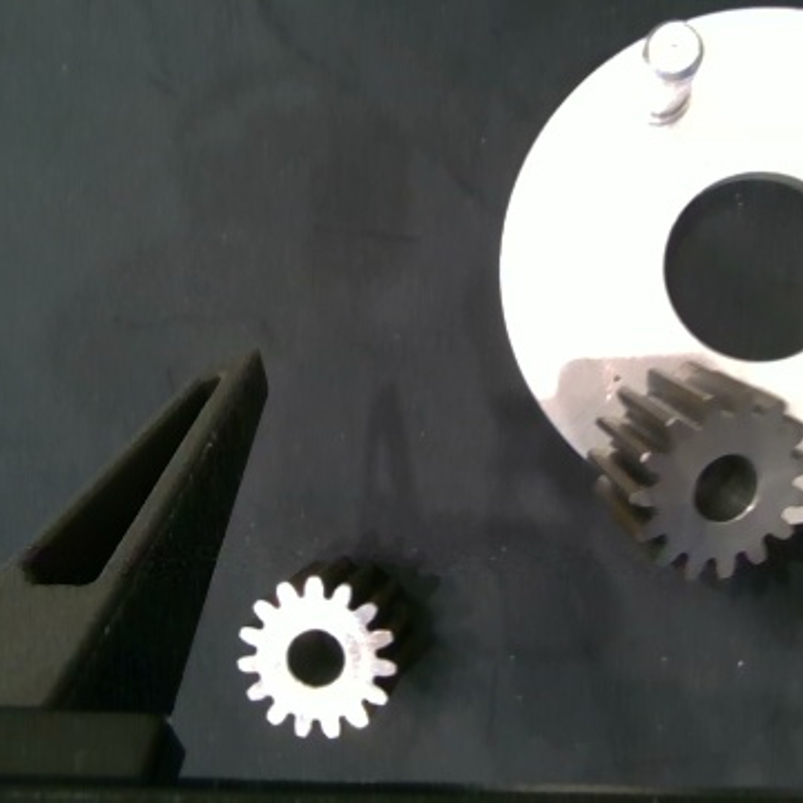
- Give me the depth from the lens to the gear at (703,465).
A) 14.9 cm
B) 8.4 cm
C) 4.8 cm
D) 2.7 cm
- A
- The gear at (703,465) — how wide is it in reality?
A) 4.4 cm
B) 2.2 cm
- A
